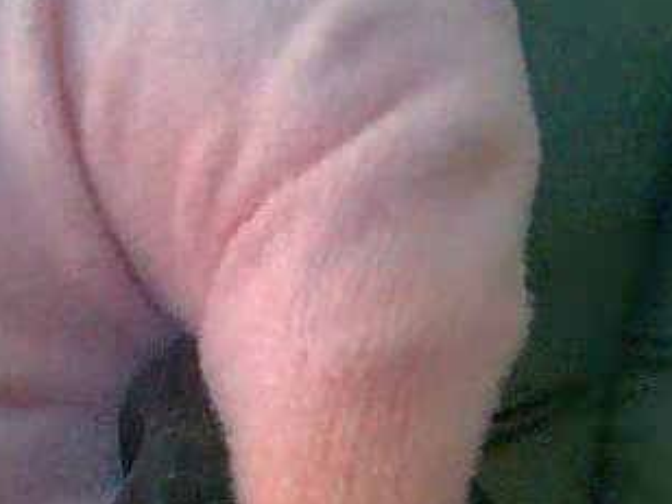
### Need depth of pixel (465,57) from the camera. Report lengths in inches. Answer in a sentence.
In this image, the depth of pixel (465,57) is roughly 3.4 inches.

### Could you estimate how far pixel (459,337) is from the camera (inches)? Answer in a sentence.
Pixel (459,337) has a depth from the camera of 2.6 inches.

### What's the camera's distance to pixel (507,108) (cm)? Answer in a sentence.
Pixel (507,108) sits 8.3 centimetres from the camera.

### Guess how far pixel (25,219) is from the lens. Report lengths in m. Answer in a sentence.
The range from the camera to pixel (25,219) is 0.097 metres.

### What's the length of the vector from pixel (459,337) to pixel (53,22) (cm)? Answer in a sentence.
The real-world distance between pixel (459,337) and pixel (53,22) is approximately 6.3 centimetres.

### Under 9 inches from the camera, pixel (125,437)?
yes

